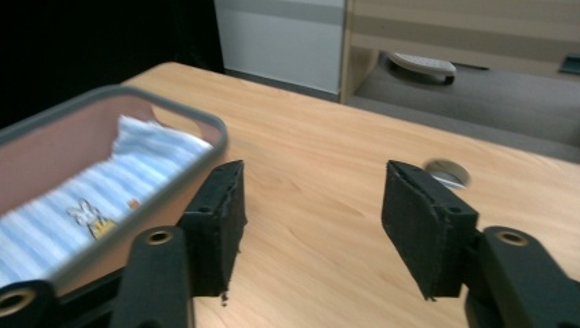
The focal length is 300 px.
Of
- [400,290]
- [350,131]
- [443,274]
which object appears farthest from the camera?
[350,131]

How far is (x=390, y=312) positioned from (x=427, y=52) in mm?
1257

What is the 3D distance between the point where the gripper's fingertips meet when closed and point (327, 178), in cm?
22.9

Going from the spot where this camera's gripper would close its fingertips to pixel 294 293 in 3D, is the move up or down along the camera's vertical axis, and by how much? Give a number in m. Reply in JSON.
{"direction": "down", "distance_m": 0.099}

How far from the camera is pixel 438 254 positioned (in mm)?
71

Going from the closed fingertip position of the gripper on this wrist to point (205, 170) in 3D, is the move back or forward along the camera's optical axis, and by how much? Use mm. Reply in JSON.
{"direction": "forward", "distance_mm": 134}

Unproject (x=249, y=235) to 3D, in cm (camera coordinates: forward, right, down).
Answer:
(28.5, -3.8, 6.9)

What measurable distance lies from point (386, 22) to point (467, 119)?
621 millimetres

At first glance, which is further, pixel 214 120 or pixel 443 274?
pixel 214 120

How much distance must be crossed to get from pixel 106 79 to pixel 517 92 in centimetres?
207.7

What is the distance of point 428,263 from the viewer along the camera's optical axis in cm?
7.4

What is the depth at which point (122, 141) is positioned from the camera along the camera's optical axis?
344mm

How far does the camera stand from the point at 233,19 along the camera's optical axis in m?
1.521

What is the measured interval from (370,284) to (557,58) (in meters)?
1.251

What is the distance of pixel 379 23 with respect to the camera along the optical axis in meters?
1.246

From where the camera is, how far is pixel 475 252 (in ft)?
0.222

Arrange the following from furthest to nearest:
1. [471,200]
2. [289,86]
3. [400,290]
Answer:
[289,86], [471,200], [400,290]

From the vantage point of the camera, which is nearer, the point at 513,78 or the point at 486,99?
the point at 486,99

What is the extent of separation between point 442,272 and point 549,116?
1830 millimetres

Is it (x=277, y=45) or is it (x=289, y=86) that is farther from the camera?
(x=289, y=86)

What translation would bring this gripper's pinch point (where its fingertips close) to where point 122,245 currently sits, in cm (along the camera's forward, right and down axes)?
(8.8, -12.2, 4.9)

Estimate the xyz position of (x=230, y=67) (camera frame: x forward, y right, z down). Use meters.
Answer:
(1.722, -0.342, -0.557)

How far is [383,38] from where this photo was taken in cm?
127.8

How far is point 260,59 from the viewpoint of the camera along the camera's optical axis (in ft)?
5.221

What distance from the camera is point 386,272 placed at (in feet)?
0.825

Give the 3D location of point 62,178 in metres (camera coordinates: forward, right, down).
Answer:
(0.327, -0.252, 0.016)

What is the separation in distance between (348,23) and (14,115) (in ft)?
4.593
